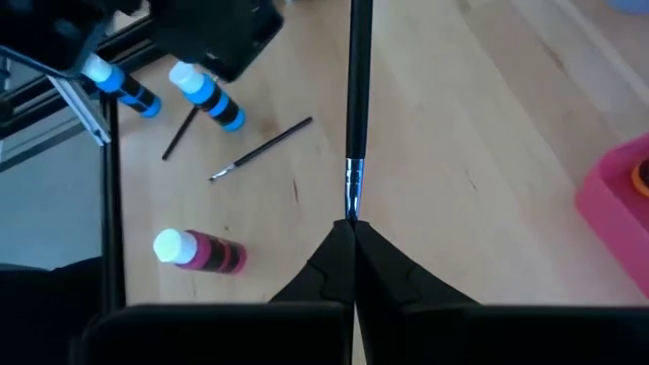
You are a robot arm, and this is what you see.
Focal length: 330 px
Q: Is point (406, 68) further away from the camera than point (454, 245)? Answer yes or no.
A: yes
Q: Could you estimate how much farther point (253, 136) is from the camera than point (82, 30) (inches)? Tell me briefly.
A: Depth difference is 9.4 in.
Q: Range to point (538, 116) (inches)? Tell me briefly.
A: That's 12.1 in.
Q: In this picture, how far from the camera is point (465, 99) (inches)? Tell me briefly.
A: The depth is 13.1 in.
